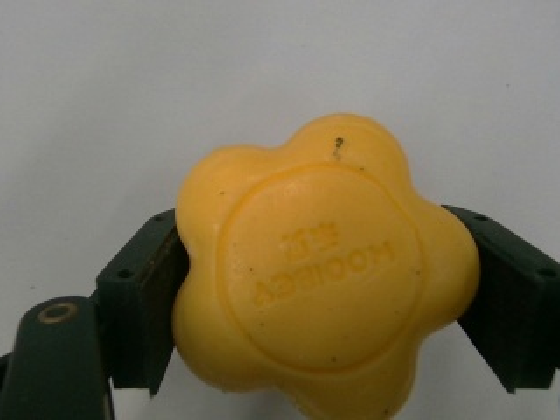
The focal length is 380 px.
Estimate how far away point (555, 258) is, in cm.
11.8
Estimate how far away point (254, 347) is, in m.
0.07
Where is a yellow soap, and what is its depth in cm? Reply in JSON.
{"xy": [335, 270], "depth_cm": 6.5}
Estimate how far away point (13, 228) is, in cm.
12.5
